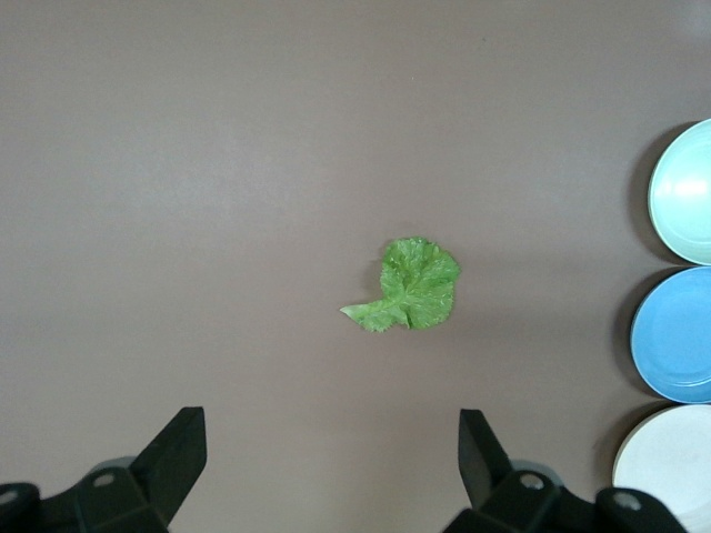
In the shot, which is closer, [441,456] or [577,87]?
[577,87]

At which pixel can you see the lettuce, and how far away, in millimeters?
[409,285], 589 millimeters

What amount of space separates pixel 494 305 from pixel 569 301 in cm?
10.7

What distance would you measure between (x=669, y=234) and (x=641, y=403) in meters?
0.251

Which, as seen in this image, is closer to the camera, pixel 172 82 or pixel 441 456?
pixel 172 82

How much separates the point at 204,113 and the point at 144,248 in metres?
0.201

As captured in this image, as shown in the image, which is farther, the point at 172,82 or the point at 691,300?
the point at 691,300

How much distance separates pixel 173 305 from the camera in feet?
1.978

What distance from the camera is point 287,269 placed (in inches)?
23.59

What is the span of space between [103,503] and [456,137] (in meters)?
0.570

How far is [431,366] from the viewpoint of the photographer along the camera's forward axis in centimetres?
62.0

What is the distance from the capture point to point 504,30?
0.564 m

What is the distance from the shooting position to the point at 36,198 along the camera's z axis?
581 millimetres

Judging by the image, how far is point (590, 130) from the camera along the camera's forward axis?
0.582 m

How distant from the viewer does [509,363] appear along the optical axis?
62.1 centimetres

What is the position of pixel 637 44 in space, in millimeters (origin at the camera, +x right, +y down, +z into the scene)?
(371, -302, 569)

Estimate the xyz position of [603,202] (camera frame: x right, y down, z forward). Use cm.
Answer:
(34.0, -9.6, 59.5)

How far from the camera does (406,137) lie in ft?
1.901
